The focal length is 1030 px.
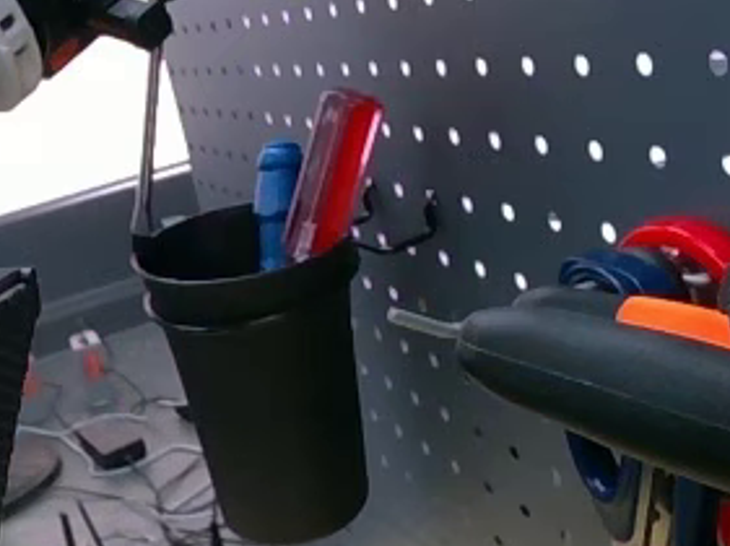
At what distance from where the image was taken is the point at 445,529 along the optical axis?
18.09 inches

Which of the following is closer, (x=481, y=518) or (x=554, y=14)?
(x=554, y=14)

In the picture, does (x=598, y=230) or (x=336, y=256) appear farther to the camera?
(x=336, y=256)

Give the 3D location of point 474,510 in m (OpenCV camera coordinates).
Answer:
(0.043, 0.096, 0.427)

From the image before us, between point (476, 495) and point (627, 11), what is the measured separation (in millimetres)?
227

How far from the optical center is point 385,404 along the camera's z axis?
0.47 metres

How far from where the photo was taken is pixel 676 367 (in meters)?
0.15

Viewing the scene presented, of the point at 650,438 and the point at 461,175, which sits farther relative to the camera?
the point at 461,175

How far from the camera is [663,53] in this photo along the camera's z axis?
0.24 meters

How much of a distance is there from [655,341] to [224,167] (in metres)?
0.45

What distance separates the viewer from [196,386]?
363 millimetres

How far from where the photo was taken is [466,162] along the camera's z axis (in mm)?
339

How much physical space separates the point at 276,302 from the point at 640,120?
13.3 cm

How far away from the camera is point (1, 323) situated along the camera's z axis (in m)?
0.09

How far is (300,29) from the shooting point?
42.7 cm

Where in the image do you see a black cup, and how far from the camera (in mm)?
(253, 386), 353 mm

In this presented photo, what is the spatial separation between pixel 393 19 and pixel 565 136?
93 millimetres

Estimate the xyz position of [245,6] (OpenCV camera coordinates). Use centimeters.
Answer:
(-5.6, -12.5, 47.3)
